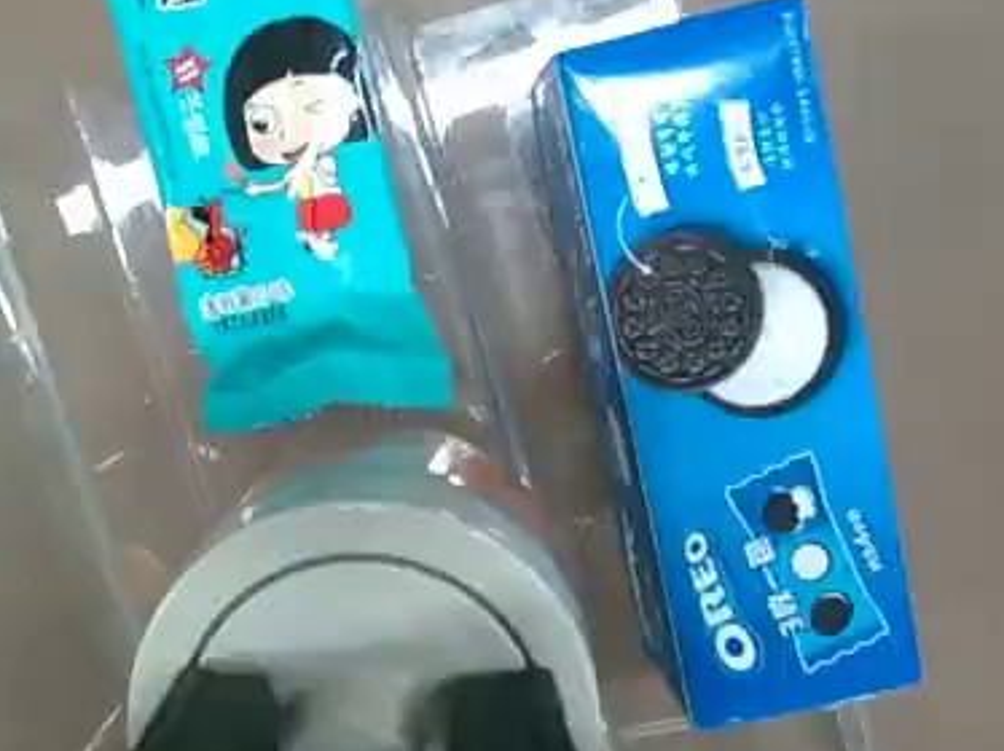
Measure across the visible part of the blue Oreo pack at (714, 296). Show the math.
True size ≈ 17.2 cm
Edges: (664, 27), (791, 710)
Size in pixels = sqrt((791 - 664)^2 + (710 - 27)^2) = 695 px
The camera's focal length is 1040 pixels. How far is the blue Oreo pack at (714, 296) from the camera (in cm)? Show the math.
Distance from the camera = focal length * true size / size in pixels = 1040 * 17.2 / 695 = 25.7 cm
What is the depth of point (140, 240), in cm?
33.1
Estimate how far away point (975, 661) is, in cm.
35.5
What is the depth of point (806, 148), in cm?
24.6
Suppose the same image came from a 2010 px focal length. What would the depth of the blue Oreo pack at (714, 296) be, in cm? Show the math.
Distance from the camera = focal length * true size / size in pixels = 2010 * 17.2 / 695 = 49.7 cm
